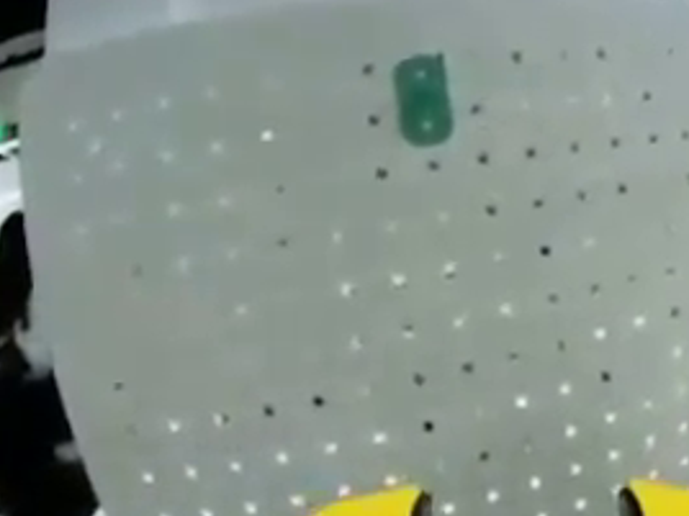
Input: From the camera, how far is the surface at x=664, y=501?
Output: approximately 0.085 metres
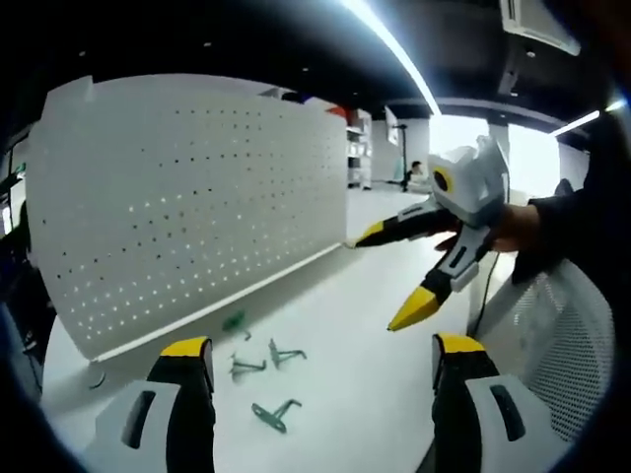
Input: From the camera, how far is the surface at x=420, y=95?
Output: approximately 3.405 metres
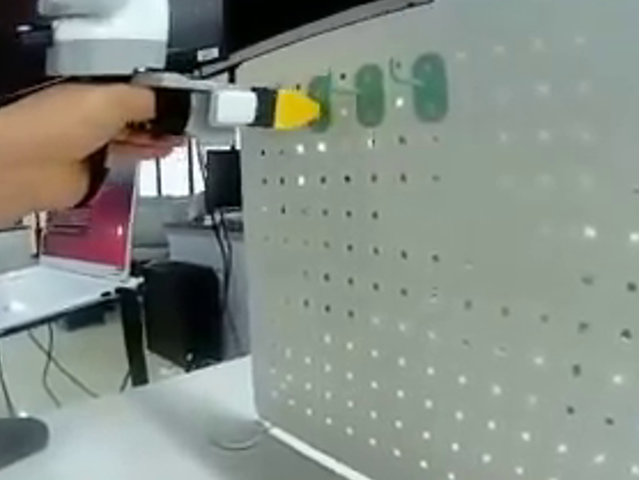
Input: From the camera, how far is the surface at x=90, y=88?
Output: approximately 0.231 metres
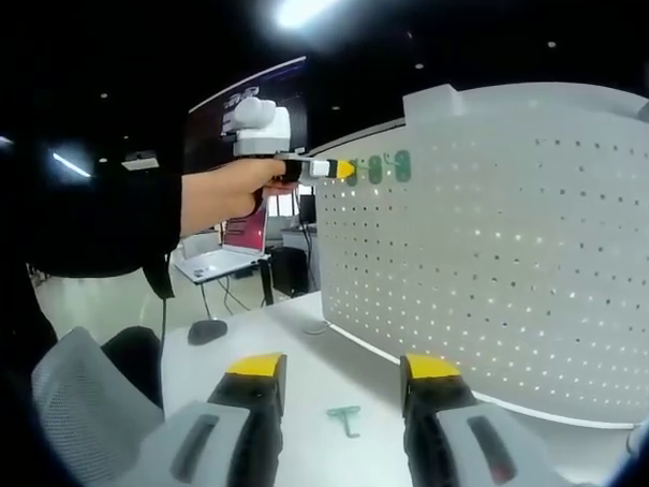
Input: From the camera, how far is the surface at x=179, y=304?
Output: approximately 2.503 metres
